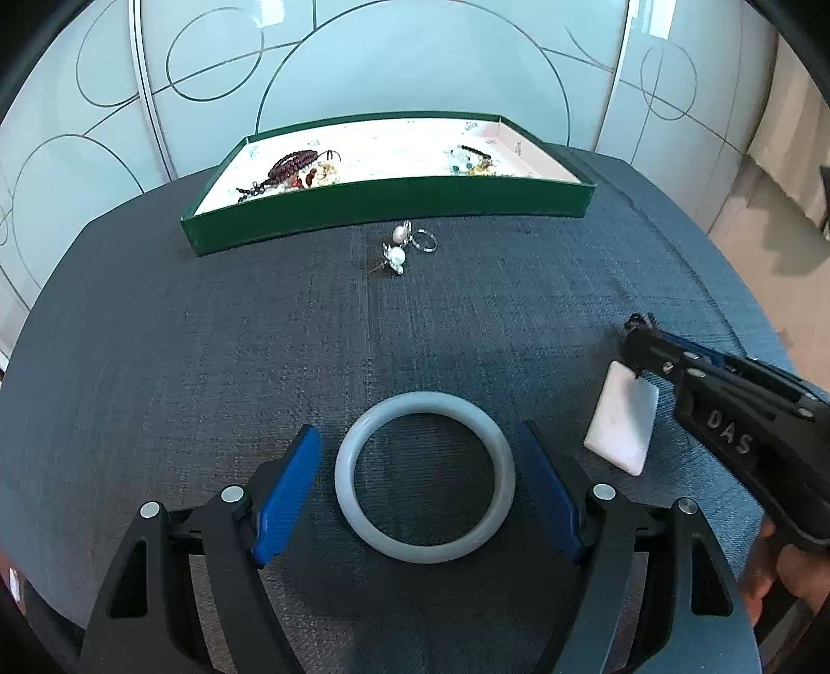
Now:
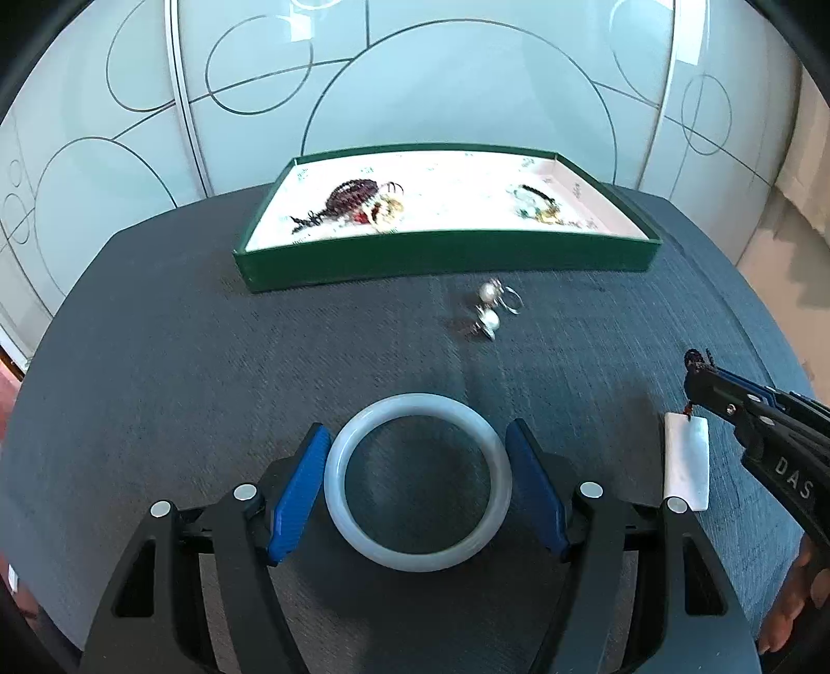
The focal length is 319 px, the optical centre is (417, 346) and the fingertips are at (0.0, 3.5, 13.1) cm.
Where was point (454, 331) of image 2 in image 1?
[366, 271]
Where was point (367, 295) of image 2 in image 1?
[294, 247]
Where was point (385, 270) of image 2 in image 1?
[313, 224]
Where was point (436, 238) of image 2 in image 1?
[358, 188]
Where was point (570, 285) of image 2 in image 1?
[493, 229]
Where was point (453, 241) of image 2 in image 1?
[375, 191]
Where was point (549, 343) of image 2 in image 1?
[460, 278]
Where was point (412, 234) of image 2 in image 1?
[335, 186]
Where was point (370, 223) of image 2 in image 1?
[304, 186]
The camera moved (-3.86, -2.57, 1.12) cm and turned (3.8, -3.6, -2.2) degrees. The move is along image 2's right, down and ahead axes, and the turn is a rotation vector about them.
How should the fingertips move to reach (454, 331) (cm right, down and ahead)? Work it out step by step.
In image 1: (366, 271)
Lens distortion: small
Corrected for the turn = (366, 271) rotated by (-3.8, 3.6, 2.2) degrees = (389, 292)
Parallax in x = 389 − 454 = -65 px
Pixels from centre = 389 − 417 = -28 px
Depth = (focal length × move right − pixels from centre × move ahead) ÷ parallax = (319 × (-3.86) − (-28) × 1.12) ÷ (-65) = (-1231.34 − (-31.36)) ÷ (-65) = -1199.98 ÷ (-65) = 18.5 cm
Right of the camera = (x − centre x) × depth ÷ focal length = (454 − 417) × 18.5 ÷ 319 = 2.1 cm
Down from the camera = (y − centre y) × depth ÷ focal length = (331 − 346) × 18.5 ÷ 319 = -0.9 cm
Offset = (right, down, depth) − fingertips = (2.1, -0.9, 18.5) − (0.0, 3.5, 13.1) = (2.1, -4.4, 5.4) cm
Between the fingers? no
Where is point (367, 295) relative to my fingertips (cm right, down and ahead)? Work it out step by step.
In image 1: (294, 247)
Lens distortion: too large to triangulate
Depth ≈ 20.0 cm
Right of the camera = (x − centre x) × depth ÷ focal length = (367 − 417) × 20.0 ÷ 319 = -3.1 cm
Down from the camera = (y − centre y) × depth ÷ focal length = (295 − 346) × 20.0 ÷ 319 = -3.2 cm
Offset = (right, down, depth) − fingertips = (-3.1, -3.2, 20.0) − (0.0, 3.5, 13.1) = (-3.1, -6.7, 6.9) cm
Between the fingers? no
